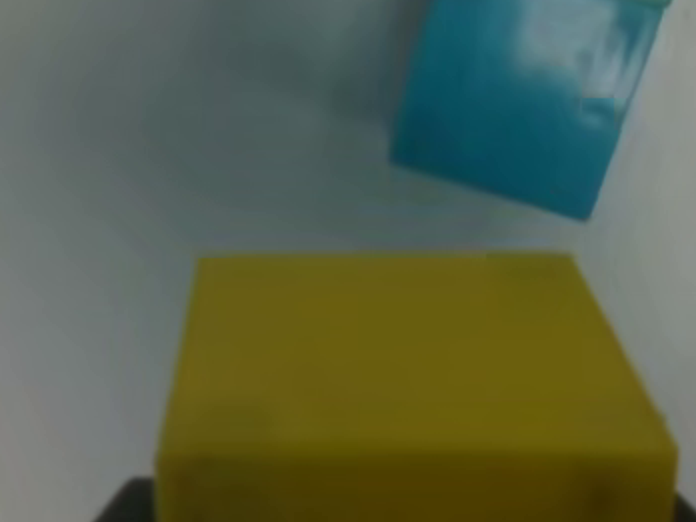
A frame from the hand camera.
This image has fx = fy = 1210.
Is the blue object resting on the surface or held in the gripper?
The blue object is not held and appears to be resting on the surface.
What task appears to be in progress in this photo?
The robot appears to be manipulating colored blocks on a pale surface.
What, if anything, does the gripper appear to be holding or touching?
The gripper appears to be holding a yellow block.
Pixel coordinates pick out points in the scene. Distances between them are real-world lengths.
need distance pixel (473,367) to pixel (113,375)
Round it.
7 inches
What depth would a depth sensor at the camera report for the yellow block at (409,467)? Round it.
4 inches
